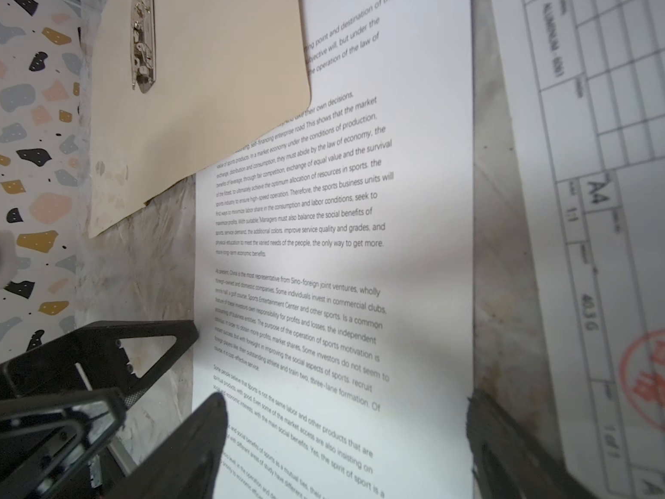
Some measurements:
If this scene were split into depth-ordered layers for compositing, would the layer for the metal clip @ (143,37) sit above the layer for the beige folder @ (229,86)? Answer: no
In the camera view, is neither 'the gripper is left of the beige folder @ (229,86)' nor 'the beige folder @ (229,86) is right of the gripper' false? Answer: no
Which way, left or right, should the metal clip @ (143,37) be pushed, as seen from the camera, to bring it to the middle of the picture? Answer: right
